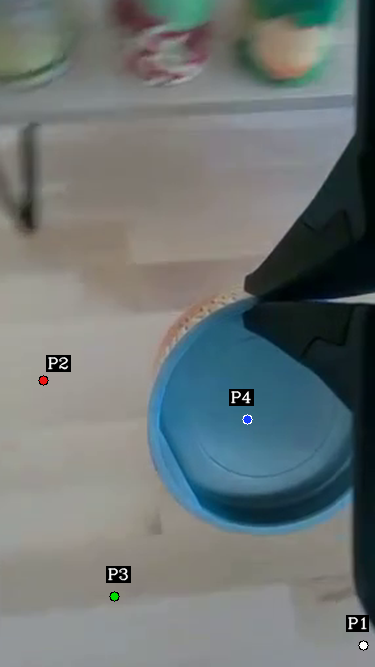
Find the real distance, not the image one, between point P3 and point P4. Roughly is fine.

29 cm

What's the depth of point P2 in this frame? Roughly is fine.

37 cm

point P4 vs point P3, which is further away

point P3

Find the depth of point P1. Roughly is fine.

32 cm

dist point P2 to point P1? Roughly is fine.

34 cm

